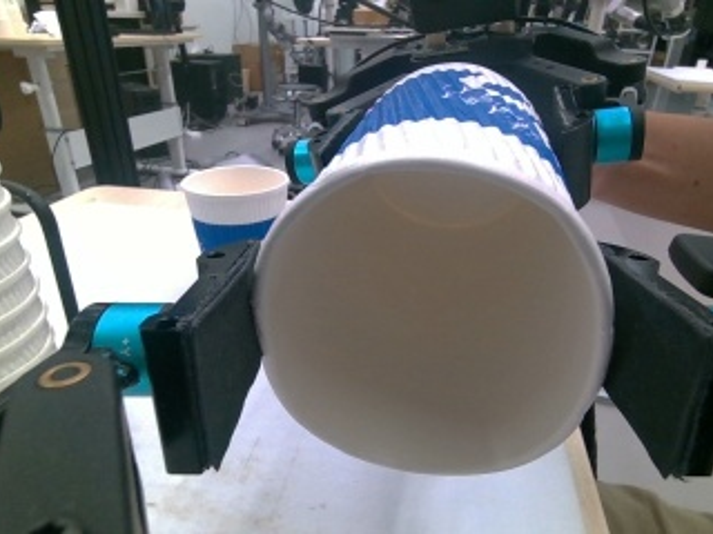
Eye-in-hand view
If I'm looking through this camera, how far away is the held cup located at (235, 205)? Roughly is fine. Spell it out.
Thirty-four centimetres.

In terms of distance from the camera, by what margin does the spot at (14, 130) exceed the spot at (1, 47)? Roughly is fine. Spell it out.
Thirty centimetres.

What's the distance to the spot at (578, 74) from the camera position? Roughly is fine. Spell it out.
Fifteen centimetres.

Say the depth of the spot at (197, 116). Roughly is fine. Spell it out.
Three hundred fifty-four centimetres.

